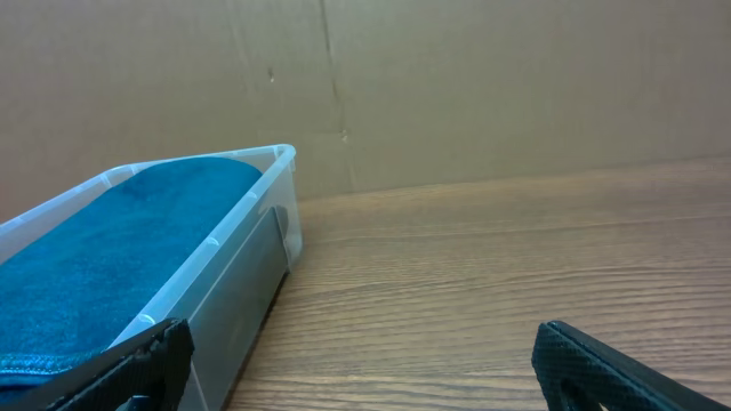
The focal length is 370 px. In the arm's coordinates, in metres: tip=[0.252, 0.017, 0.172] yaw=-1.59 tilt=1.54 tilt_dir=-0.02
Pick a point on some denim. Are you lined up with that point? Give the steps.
Denim: at (85, 277)
Spot straight below the gripper: below the image
Gap right in the image ≈ -0.225 m
Gap up in the image ≈ 0.155 m
Image right, in the arm's axes = (cos(yaw), sin(yaw)) = (cos(-1.59), sin(-1.59)) = (-0.019, -1.000)
Image up, in the arm's axes = (-sin(yaw), cos(yaw)) = (1.000, -0.019)
Move = gap right × image right + gap up × image up = -0.225 × (-0.019, -1.000) + 0.155 × (1.000, -0.019) = (0.159, 0.222) m
Target = tip + move = (0.252, 0.017) + (0.159, 0.222) = (0.411, 0.239) m
Distance to move = √(0.159² + 0.222²) = 0.273 m
Lined up (within 0.02 m)? 0.273 ≥ 0.02, so no
